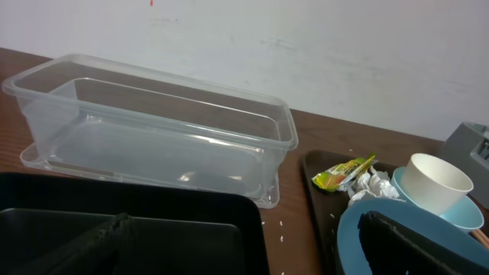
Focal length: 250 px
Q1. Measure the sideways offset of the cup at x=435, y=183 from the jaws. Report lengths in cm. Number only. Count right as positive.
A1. +23.7

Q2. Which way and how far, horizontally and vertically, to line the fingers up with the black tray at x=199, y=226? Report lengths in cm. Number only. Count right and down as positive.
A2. [-5.2, +14.0]

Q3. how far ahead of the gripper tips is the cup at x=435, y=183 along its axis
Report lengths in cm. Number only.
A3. 18.0

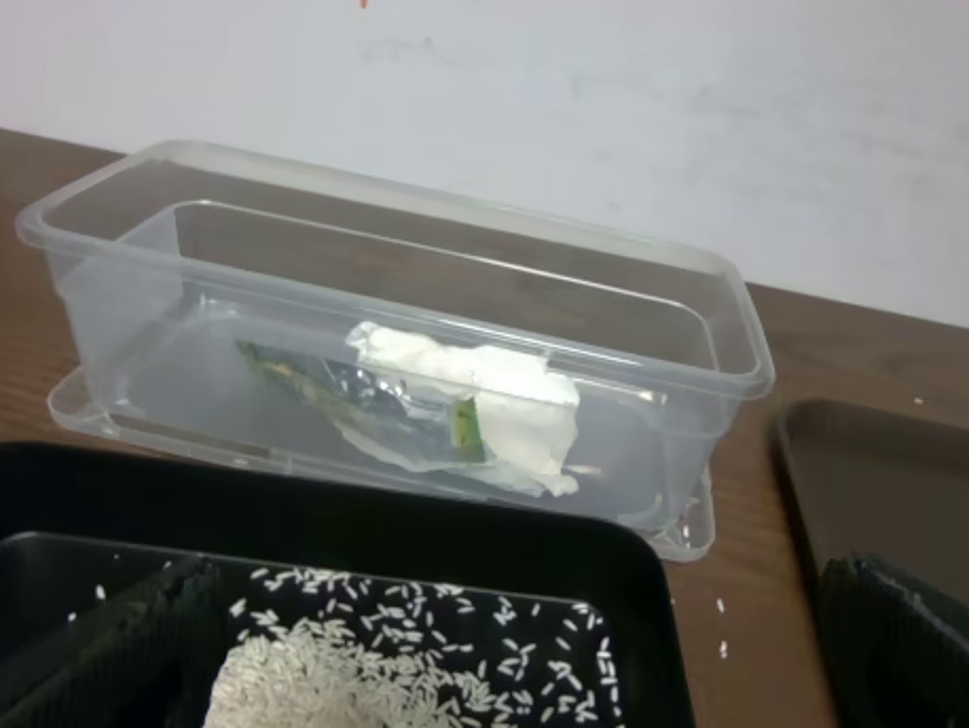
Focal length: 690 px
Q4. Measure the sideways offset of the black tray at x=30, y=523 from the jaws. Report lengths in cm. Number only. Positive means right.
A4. -19.3

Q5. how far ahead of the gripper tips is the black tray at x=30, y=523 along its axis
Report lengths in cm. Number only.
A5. 14.0

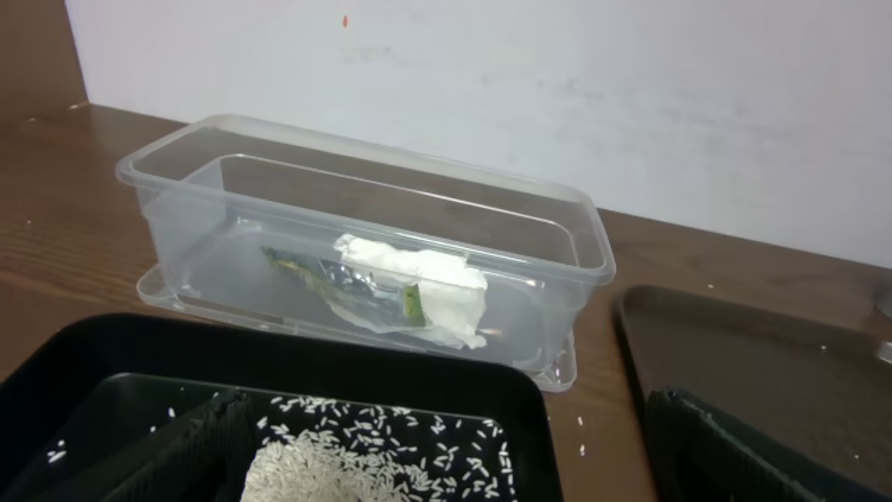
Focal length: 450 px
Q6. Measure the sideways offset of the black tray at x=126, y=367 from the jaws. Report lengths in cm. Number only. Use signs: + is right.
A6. -19.3

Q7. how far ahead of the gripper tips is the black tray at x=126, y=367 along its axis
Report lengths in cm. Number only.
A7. 13.9

